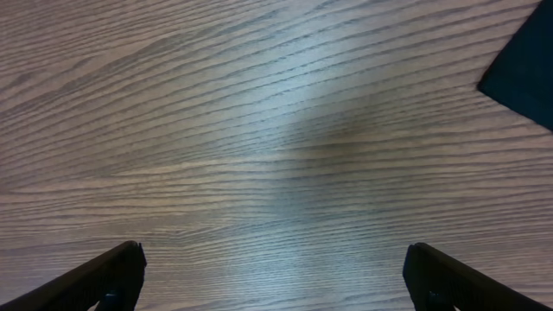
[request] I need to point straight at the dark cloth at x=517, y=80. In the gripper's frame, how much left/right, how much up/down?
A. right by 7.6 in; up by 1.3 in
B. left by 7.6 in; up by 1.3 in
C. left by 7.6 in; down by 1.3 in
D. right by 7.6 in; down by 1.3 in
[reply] A. right by 7.6 in; up by 1.3 in
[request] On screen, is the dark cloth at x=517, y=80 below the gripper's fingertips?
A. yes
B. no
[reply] B. no
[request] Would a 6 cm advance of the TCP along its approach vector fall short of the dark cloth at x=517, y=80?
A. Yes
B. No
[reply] A. Yes
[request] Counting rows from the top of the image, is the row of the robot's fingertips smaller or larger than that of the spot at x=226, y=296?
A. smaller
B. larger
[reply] A. smaller
